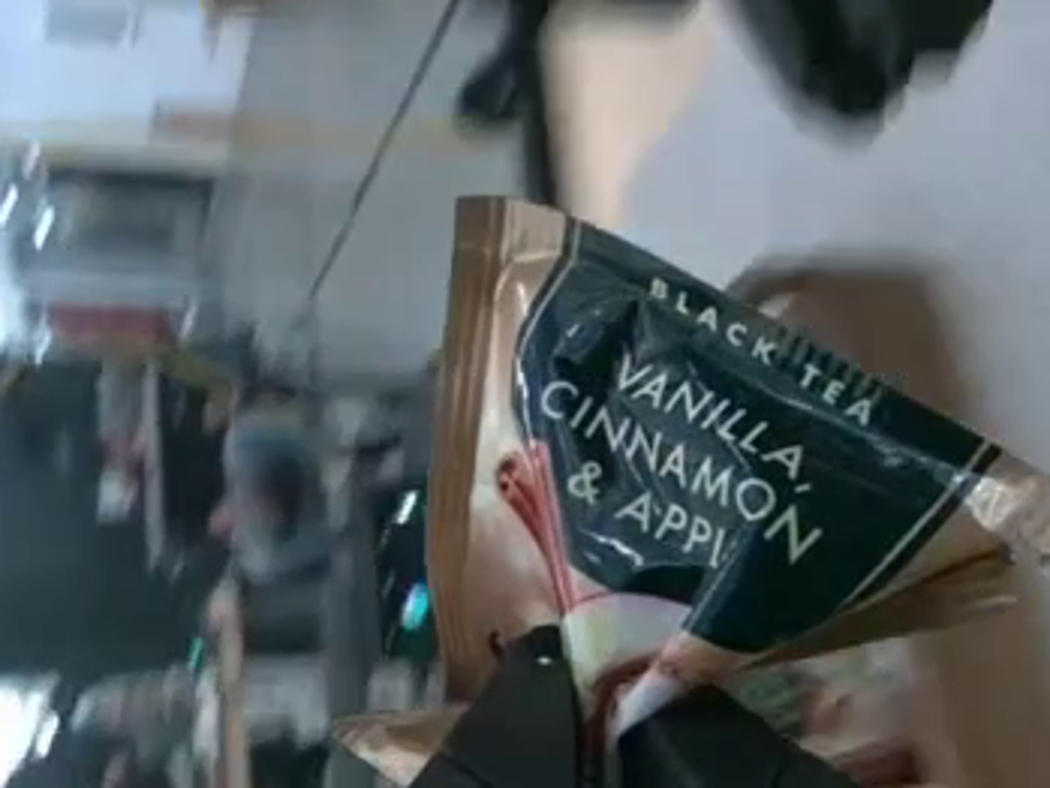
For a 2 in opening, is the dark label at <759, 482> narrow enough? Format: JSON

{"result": true}

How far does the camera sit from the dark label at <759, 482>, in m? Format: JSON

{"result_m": 0.091}

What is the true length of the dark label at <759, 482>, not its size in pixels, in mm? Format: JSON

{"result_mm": 45}

